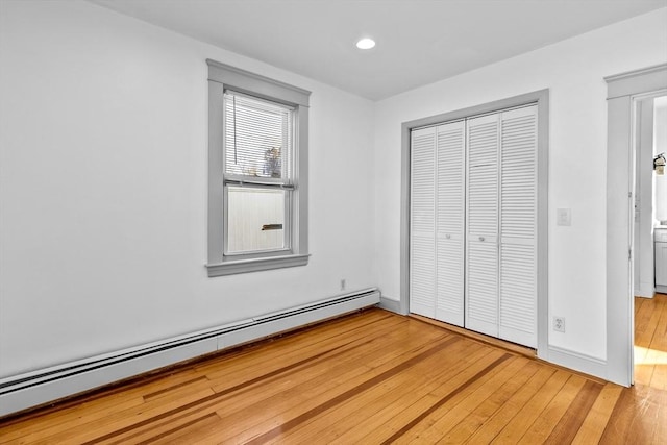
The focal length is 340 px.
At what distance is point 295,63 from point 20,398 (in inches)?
126

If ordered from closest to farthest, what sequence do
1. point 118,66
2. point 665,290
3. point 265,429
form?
point 265,429, point 118,66, point 665,290

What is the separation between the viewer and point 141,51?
2.50 meters

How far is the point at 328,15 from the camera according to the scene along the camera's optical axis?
241 centimetres

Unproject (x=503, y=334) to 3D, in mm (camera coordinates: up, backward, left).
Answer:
(-1047, -3156, -1600)

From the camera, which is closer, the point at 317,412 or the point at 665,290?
the point at 317,412

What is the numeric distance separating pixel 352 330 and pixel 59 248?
2.56 m

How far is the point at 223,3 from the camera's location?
229 centimetres

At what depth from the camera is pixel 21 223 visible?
2.06m

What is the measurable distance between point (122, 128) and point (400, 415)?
271 centimetres

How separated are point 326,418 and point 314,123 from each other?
9.06ft

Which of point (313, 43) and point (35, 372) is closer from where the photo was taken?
point (35, 372)

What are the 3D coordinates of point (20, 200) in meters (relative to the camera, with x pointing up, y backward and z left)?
(0.13, -2.06, 1.92)

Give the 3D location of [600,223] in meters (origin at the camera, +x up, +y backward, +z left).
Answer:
(-0.01, -2.54, -2.02)

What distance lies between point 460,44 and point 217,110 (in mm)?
2118

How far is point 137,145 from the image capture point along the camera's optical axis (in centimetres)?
249

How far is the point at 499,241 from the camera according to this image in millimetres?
3182

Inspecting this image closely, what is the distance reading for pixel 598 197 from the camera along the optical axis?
254cm

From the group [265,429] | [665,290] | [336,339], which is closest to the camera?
[265,429]

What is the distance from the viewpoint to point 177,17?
8.05 feet

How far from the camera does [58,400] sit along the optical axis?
2141mm

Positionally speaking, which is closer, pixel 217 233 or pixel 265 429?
pixel 265 429

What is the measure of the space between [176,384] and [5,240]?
4.61ft
